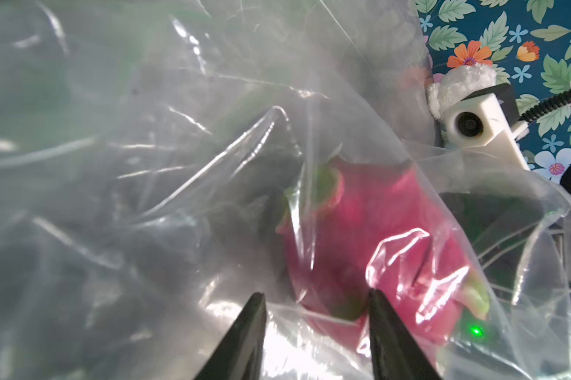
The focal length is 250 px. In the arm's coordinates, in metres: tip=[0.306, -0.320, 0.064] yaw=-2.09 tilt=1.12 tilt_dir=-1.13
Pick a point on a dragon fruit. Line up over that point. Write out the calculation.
Dragon fruit: at (379, 236)
Where the gripper would land: (321, 302)
Offset right in the image ≈ 0.008 m
Offset up in the image ≈ 0.022 m
Image right, in the arm's axes = (cos(yaw), sin(yaw)) = (cos(-2.09), sin(-2.09)) = (-0.496, -0.868)
Image up, in the arm's axes = (-sin(yaw), cos(yaw)) = (0.868, -0.496)
Move = offset right · image right + offset up · image up = 0.008 · (-0.496, -0.868) + 0.022 · (0.868, -0.496) = (0.015, -0.018) m
Target = tip + move = (0.306, -0.320) + (0.015, -0.018) = (0.321, -0.338) m
Distance to move = √(0.015² + (-0.018)²) = 0.023 m
Lined up to begin with (within 0.02 m)? 0.023 ≥ 0.02, so no
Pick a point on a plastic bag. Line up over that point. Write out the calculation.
Plastic bag: at (185, 67)
Where the gripper would land: (321, 302)
Offset right in the image ≈ -0.048 m
Offset up in the image ≈ 0.098 m
Image right, in the arm's axes = (cos(yaw), sin(yaw)) = (cos(-2.09), sin(-2.09)) = (-0.496, -0.868)
Image up, in the arm's axes = (-sin(yaw), cos(yaw)) = (0.868, -0.496)
Move = offset right · image right + offset up · image up = -0.048 · (-0.496, -0.868) + 0.098 · (0.868, -0.496) = (0.109, -0.007) m
Target = tip + move = (0.306, -0.320) + (0.109, -0.007) = (0.415, -0.327) m
Distance to move = √(0.109² + (-0.007)²) = 0.109 m
Lined up to begin with (within 0.02 m)? 0.109 ≥ 0.02, so no
